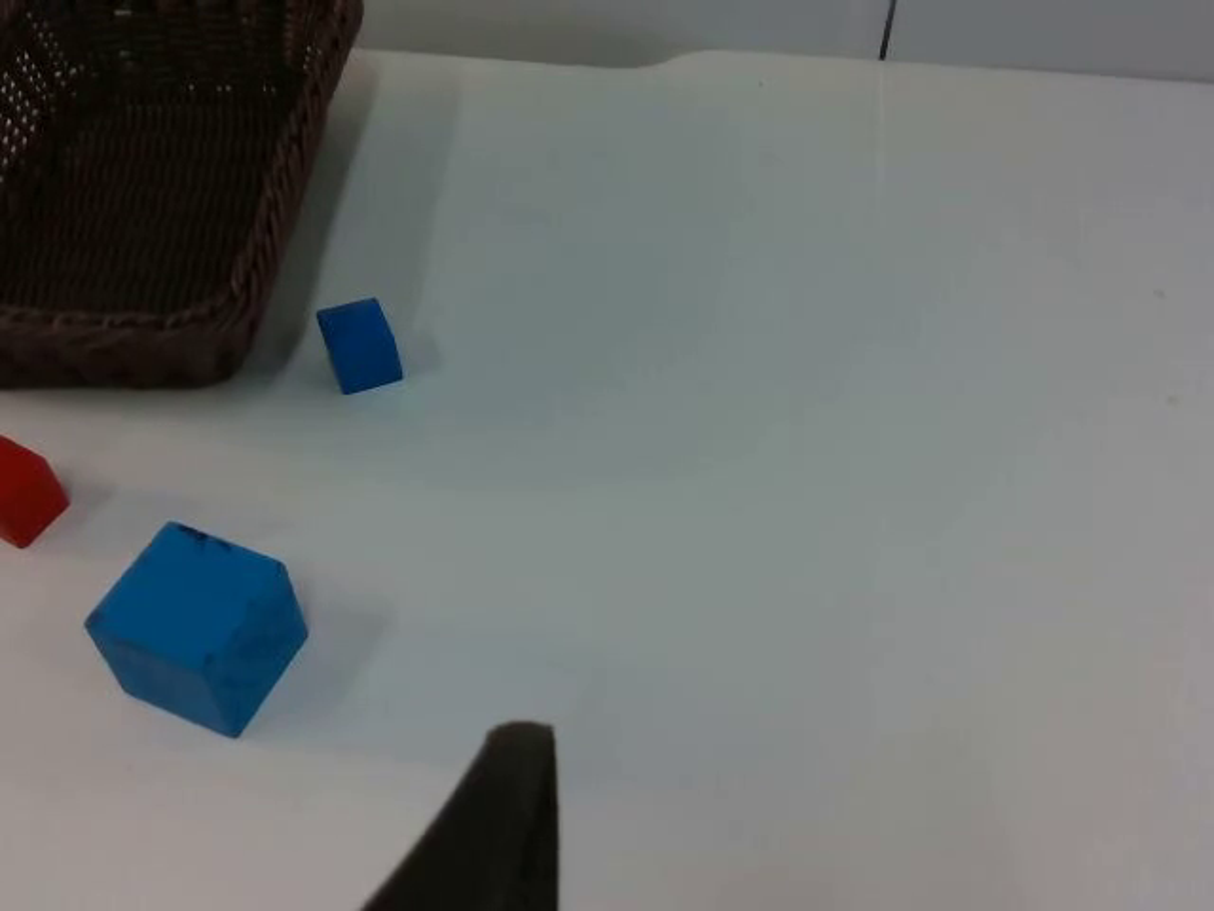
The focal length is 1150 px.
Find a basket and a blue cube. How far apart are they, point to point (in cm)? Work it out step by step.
Basket: pixel (162, 122), depth ≈ 66.1 cm
Blue cube: pixel (200, 627), depth ≈ 39.3 cm
Offset in the image plane ≈ 27.9 cm
Depth offset = 66.1 - 39.3 = 26.8 cm
Distance = √(offset in the image plane² + depth offset²) = √(27.9² + 26.8²) = 38.7 cm
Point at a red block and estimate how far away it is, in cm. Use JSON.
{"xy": [31, 492], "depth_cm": 46.7}
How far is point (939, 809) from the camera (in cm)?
40.5
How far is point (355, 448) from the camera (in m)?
0.510
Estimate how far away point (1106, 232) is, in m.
0.611
